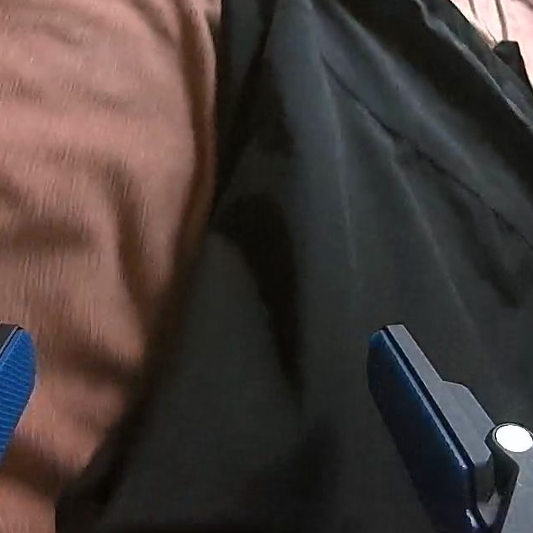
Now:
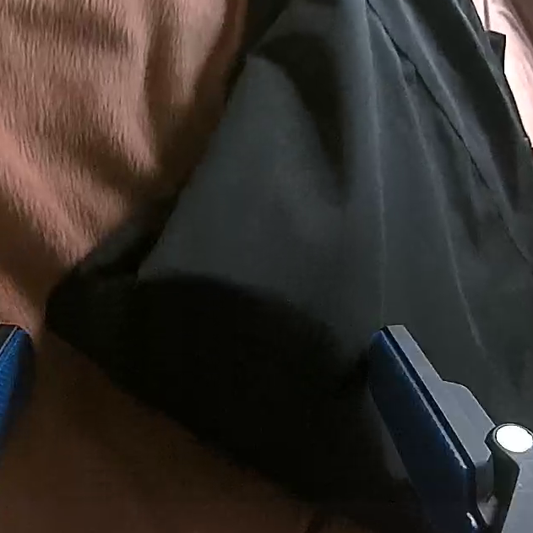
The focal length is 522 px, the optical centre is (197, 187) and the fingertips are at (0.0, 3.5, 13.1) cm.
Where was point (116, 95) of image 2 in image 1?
[92, 295]
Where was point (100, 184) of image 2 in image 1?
[94, 386]
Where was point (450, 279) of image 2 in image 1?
[481, 363]
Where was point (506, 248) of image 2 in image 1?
out of view
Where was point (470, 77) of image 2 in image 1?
[484, 112]
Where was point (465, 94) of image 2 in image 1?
[480, 134]
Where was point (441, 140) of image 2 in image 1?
[455, 212]
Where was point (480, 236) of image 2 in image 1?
[517, 294]
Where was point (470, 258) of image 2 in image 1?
[509, 325]
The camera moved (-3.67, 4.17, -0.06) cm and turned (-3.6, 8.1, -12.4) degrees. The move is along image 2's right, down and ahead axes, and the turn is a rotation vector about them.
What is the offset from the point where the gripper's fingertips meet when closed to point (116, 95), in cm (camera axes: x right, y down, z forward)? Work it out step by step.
In image 1: (92, 295)
Lens distortion: small
Corrected for the turn = (92, 295) rotated by (3.6, -8.1, 12.4) degrees = (-4, 231)
Disparity in y = 231 − 95 = 136 px
Pixels from centre = 231 − 187 = 44 px
Depth = (focal length × move down − pixels from centre × move ahead) / disparity = (522 × 4.17 − 44 × (-0.06)) / 136 = (2176.74 − (-2.64)) / 136 = 2179.38 / 136 = 16.0 cm
Right of the camera = (x − centre x) × depth / focal length = (116 − 197) × 16.0 / 522 = -2.5 cm
Down from the camera = (y − centre y) × depth / focal length = (95 − 187) × 16.0 / 522 = -2.8 cm
From the fingertips = (right, down, depth) − fingertips = (-2.5, -2.8, 16.0) − (0.0, 3.5, 13.1) = (-2.5, -6.3, 2.9) cm
Would the fingertips close on that exact spot? no
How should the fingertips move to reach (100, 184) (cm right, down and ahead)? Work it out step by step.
In image 1: (94, 386)
Lens distortion: too large to triangulate
Estimated depth ≈ 14.4 cm
Right of the camera = (x − centre x) × depth / focal length = (100 − 197) × 14.4 / 522 = -2.7 cm
Down from the camera = (y − centre y) × depth / focal length = (184 − 187) × 14.4 / 522 = -0.1 cm
From the fingertips = (right, down, depth) − fingertips = (-2.7, -0.1, 14.4) − (0.0, 3.5, 13.1) = (-2.7, -3.6, 1.3) cm
Would the fingertips close on that exact spot? no
